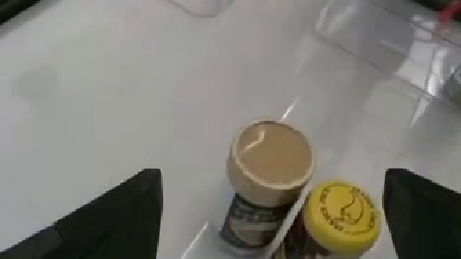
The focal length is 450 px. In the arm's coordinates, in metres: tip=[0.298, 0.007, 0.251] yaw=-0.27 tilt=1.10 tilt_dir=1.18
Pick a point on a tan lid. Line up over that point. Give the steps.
Tan lid: pixel (271, 163)
Going straight down, the gripper lands: below the image
Offset right in the image ≈ 0.045 m
Offset up in the image ≈ 0.112 m
Image right, in the arm's axes = (cos(yaw), sin(yaw)) = (cos(-0.27), sin(-0.27)) = (0.964, -0.267)
Image up, in the arm's axes = (-sin(yaw), cos(yaw)) = (0.267, 0.964)
Move = offset right · image right + offset up · image up = 0.045 · (0.964, -0.267) + 0.112 · (0.267, 0.964) = (0.073, 0.096) m
Goal = tip + move = (0.298, 0.007) + (0.073, 0.096) = (0.371, 0.103) m
Distance to move = √(0.073² + 0.096²) = 0.121 m
Lined up before the move (within 0.02 m)? 0.121 ≥ 0.02, so no
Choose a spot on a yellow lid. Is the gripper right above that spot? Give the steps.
Yellow lid: pixel (337, 218)
Going straight down, the gripper lands: below the image
Offset right in the image ≈ 0.086 m
Offset up in the image ≈ 0.076 m
Image right, in the arm's axes = (cos(yaw), sin(yaw)) = (cos(-0.27), sin(-0.27)) = (0.964, -0.267)
Image up, in the arm's axes = (-sin(yaw), cos(yaw)) = (0.267, 0.964)
Move = offset right · image right + offset up · image up = 0.086 · (0.964, -0.267) + 0.076 · (0.267, 0.964) = (0.103, 0.050) m
Goal = tip + move = (0.298, 0.007) + (0.103, 0.050) = (0.401, 0.057) m
Distance to move = √(0.103² + 0.050²) = 0.114 m
Lined up (within 0.02 m)? 0.114 ≥ 0.02, so no
